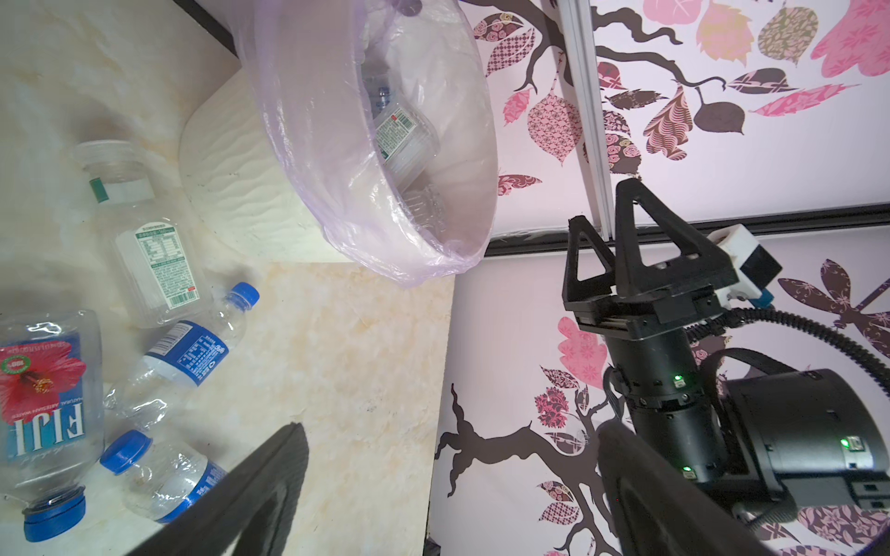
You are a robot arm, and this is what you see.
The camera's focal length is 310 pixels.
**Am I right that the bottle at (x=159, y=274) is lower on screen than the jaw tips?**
No.

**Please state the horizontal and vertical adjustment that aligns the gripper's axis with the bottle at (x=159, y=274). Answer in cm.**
The gripper should go 27.0cm left and 5.1cm down.

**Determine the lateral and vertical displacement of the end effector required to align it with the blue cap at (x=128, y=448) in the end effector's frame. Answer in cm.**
You'd move 29.2cm left and 18.0cm down.

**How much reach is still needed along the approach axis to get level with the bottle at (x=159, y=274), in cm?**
About 19.8cm, forward only.

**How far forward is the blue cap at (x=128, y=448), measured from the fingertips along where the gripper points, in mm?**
Still 126mm.

